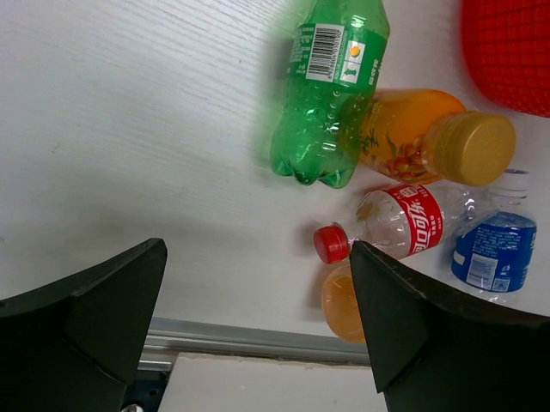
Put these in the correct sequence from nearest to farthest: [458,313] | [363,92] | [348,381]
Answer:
[458,313], [363,92], [348,381]

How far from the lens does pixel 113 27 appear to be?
0.204 metres

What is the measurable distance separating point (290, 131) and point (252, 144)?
0.045 metres

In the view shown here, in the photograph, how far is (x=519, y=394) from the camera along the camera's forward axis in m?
0.054

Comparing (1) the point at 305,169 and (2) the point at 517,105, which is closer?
(1) the point at 305,169

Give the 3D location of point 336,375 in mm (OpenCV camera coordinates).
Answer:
(74, 181, 364)

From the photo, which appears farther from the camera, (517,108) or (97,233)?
(517,108)

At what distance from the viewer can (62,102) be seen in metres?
0.208

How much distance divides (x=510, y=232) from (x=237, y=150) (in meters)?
0.260

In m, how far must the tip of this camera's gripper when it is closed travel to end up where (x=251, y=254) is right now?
0.139

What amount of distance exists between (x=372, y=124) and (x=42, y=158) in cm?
21.7

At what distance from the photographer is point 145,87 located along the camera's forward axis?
0.220 metres

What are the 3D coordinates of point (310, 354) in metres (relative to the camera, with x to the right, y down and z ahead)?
(0.044, 0.153, 0.352)

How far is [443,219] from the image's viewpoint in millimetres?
264

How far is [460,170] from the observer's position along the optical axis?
18.0 centimetres

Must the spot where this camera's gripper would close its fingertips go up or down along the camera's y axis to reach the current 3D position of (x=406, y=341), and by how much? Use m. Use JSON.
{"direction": "down", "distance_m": 0.018}

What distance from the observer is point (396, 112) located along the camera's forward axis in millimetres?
214

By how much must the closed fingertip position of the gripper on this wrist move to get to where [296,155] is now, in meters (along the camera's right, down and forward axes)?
(0.023, -0.052, 0.071)

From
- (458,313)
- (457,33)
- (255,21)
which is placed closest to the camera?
(458,313)

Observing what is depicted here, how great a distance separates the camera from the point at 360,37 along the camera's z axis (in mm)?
193

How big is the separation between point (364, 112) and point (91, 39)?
0.579 ft

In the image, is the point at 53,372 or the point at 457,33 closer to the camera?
the point at 53,372

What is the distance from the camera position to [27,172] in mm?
215

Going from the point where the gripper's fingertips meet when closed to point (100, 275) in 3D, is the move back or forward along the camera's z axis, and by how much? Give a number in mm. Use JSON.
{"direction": "back", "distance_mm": 51}

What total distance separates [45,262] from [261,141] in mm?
177

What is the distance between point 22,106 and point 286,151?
0.164 m

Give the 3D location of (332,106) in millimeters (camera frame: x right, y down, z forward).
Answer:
(39, -63, 208)
